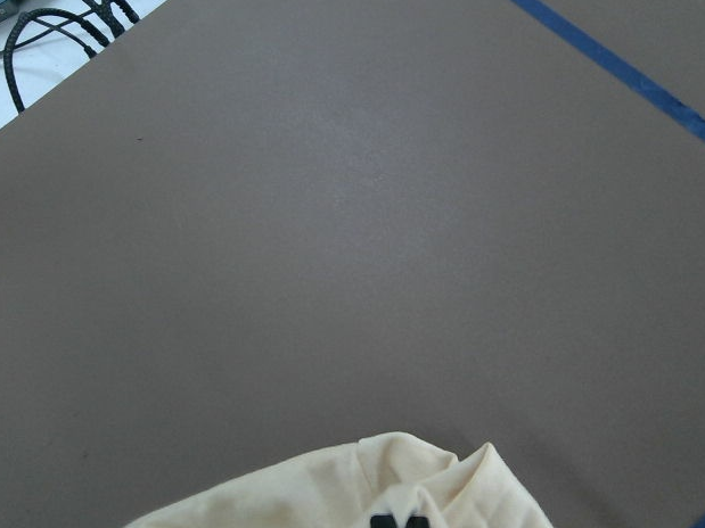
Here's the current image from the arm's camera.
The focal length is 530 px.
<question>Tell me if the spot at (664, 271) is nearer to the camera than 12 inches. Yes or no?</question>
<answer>Yes.</answer>
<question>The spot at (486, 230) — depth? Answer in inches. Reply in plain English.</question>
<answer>The depth of the spot at (486, 230) is 9.9 inches.</answer>
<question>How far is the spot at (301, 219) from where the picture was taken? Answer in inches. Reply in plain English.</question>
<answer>The spot at (301, 219) appears at a camera distance of 10.8 inches.</answer>
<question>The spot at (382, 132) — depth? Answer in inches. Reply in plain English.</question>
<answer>The spot at (382, 132) appears at a camera distance of 11.1 inches.</answer>
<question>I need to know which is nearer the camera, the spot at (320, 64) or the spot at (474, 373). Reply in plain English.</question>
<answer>Of the two, the spot at (320, 64) and the spot at (474, 373), the one nearest the camera is the spot at (474, 373).</answer>
